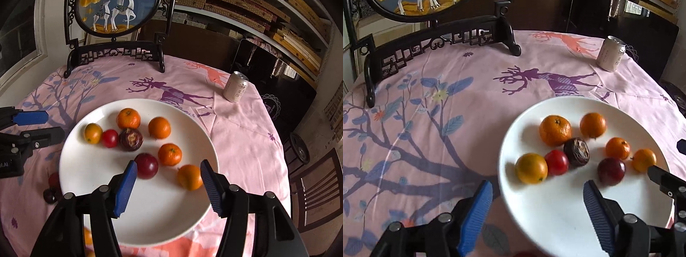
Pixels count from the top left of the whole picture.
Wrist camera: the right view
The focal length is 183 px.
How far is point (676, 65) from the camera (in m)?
1.149
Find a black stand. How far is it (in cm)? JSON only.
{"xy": [439, 31], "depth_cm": 31.7}
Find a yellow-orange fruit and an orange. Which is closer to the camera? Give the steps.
Yellow-orange fruit: at (532, 168), depth: about 19.5 cm
Orange: at (592, 124), depth: about 25.5 cm
Depths: 19.5 < 25.5
Closer: yellow-orange fruit
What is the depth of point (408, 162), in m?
0.209
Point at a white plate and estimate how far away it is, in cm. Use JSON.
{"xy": [566, 220], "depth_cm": 19.4}
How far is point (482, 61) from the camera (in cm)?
38.0
